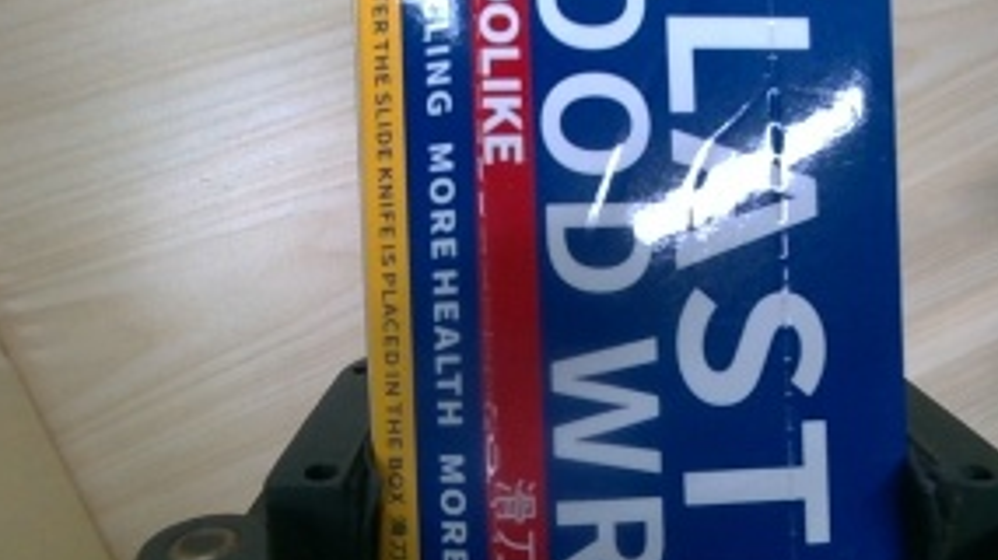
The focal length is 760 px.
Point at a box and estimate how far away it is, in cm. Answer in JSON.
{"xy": [632, 152], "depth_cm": 7.7}
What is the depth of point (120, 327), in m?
0.255
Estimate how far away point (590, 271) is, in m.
0.076
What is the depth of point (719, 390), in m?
0.077
